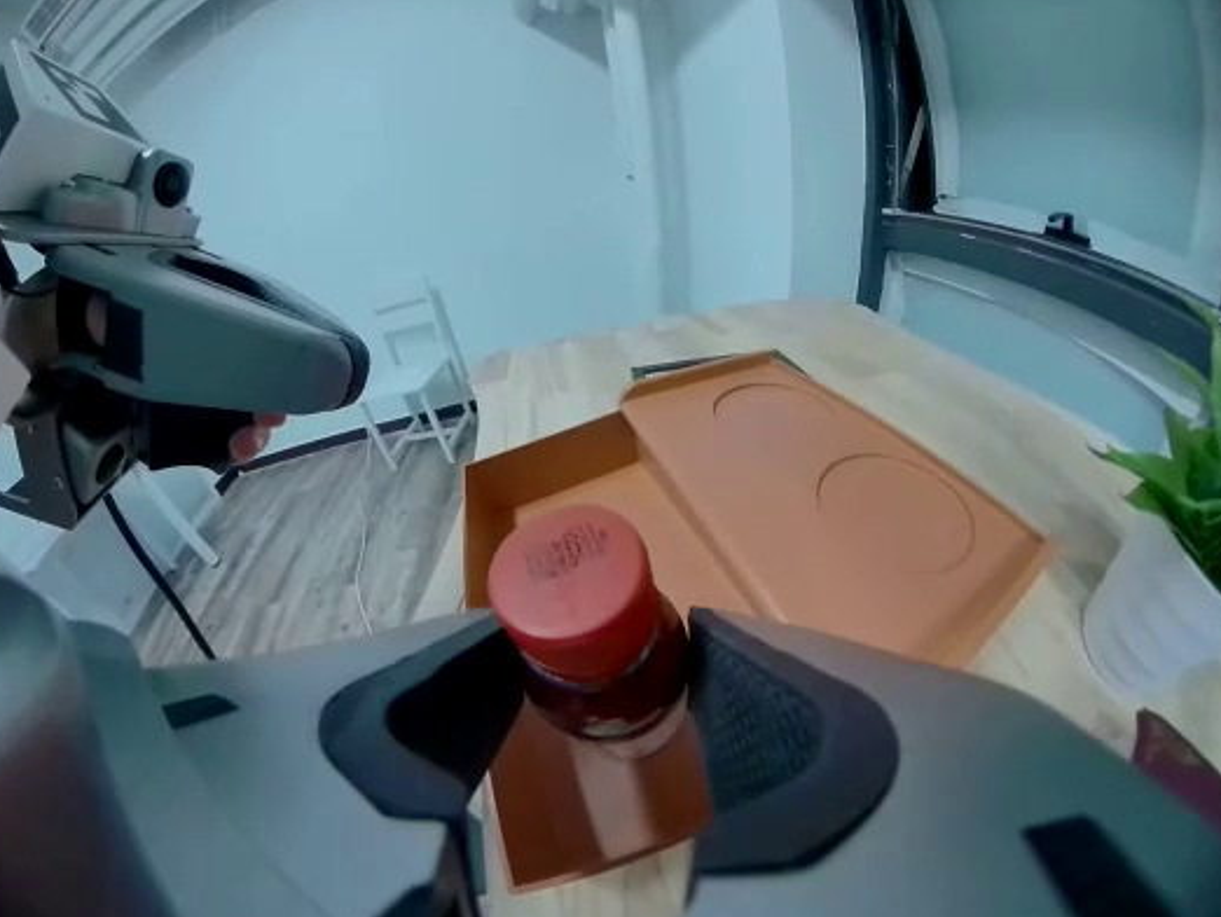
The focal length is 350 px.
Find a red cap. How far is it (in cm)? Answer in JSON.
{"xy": [571, 590], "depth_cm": 7.1}
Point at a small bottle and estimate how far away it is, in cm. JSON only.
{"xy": [604, 646], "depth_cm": 6.7}
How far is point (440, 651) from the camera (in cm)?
6.8
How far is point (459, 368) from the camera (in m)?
1.904
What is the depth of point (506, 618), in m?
0.069
